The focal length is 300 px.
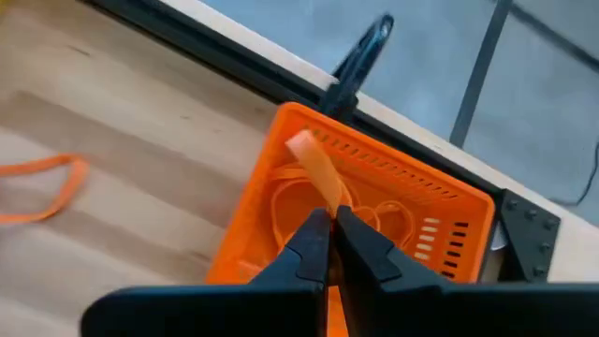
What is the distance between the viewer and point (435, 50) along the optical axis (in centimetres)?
131.2

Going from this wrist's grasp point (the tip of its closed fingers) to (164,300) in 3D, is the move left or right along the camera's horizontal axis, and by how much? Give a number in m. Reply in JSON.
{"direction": "left", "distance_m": 0.026}

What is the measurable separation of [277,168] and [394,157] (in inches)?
3.12

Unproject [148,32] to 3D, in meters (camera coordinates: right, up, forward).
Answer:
(-0.111, 0.096, 0.213)

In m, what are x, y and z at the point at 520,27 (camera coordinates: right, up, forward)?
(1.047, 0.684, 1.464)

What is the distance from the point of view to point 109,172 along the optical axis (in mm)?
197

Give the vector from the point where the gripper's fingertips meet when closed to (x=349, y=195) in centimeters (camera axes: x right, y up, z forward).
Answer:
(2.2, -0.1, 11.8)

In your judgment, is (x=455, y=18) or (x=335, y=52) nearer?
(x=335, y=52)

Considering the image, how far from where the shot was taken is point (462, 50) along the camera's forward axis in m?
1.348

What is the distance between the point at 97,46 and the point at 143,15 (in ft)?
0.129

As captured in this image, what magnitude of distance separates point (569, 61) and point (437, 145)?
184.5 cm

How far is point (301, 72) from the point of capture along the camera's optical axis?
22.1cm

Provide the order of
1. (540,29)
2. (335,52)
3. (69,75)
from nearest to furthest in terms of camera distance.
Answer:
(69,75) → (335,52) → (540,29)

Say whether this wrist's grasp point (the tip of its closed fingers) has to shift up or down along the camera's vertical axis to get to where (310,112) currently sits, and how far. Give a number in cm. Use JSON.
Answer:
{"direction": "up", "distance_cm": 5.0}

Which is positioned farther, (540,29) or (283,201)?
(540,29)

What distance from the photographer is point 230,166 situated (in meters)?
0.217

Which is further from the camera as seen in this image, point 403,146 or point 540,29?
point 540,29

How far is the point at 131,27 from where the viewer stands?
21.1 cm

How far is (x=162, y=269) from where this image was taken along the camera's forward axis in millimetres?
198

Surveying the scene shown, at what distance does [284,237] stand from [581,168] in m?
1.815

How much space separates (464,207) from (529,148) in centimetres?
148.6

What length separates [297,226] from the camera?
0.222 m

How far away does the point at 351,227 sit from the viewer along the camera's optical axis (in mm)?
86

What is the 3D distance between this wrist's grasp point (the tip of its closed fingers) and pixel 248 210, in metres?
0.077

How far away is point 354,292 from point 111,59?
22.1 cm

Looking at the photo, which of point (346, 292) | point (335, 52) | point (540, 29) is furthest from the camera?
point (540, 29)

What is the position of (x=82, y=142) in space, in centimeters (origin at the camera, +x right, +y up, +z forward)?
(-14.4, 1.7, 19.5)
